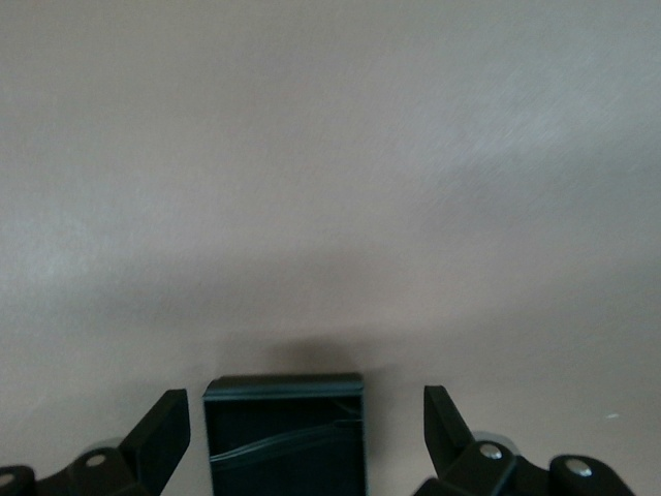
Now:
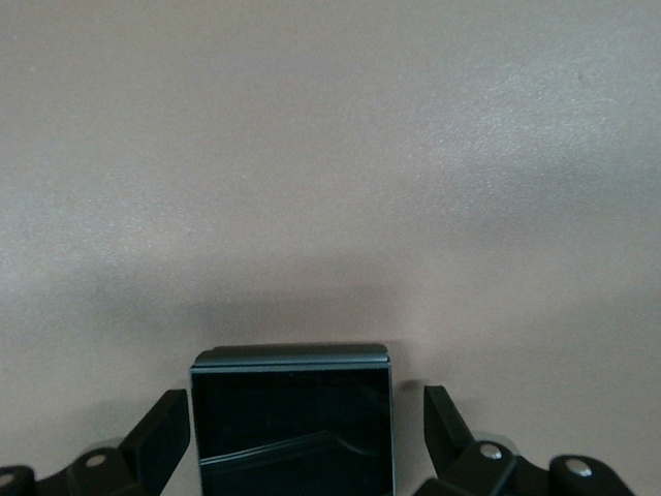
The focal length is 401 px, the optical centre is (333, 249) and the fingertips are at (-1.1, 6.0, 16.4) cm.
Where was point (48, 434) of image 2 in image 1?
[77, 411]
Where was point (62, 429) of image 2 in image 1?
[90, 406]
